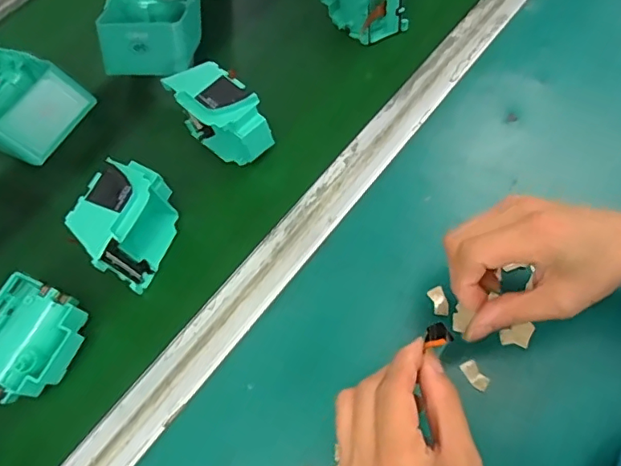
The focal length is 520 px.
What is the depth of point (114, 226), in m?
0.369
